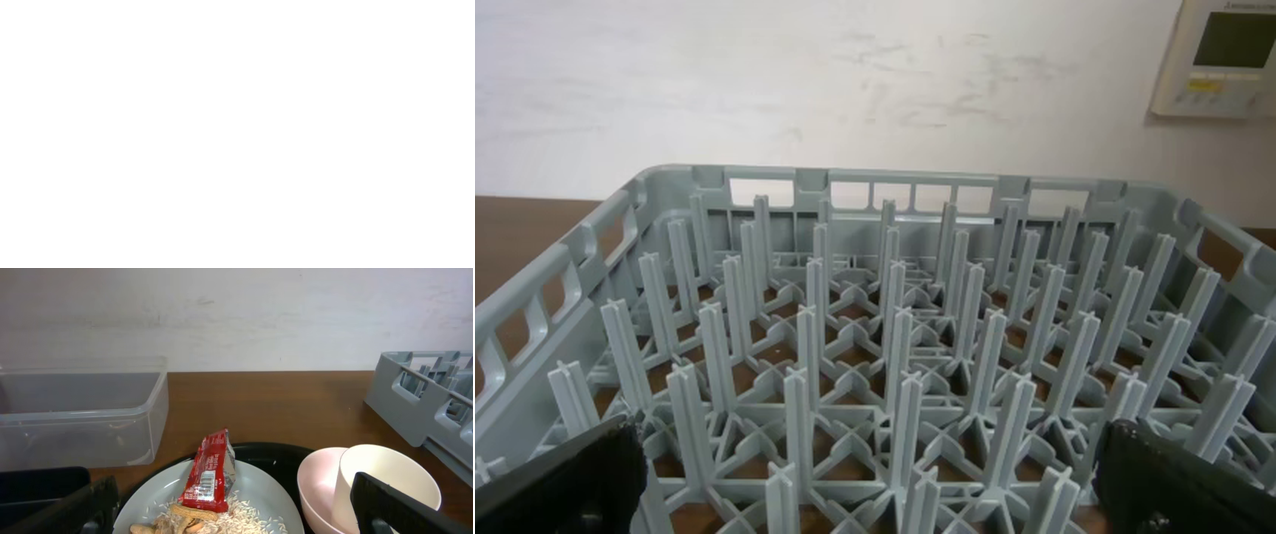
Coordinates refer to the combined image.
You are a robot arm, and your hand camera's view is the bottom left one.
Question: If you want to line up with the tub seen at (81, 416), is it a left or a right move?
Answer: The tub seen at (81, 416)? left.

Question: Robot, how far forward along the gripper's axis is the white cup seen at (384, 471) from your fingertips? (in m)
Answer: 0.131 meters along the approach axis.

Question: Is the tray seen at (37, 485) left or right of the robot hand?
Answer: Should be left.

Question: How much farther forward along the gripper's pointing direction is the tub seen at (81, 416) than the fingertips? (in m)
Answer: Roughly 0.163 meters.

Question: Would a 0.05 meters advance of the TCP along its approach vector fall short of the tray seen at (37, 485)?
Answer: yep

